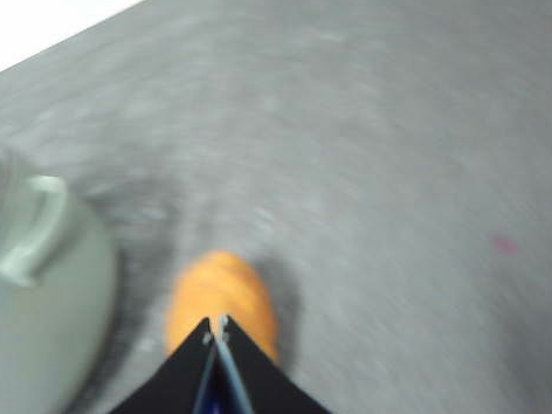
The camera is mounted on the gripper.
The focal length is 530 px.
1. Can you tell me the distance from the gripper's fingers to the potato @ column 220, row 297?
6.6 in
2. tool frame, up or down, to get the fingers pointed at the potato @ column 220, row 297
down
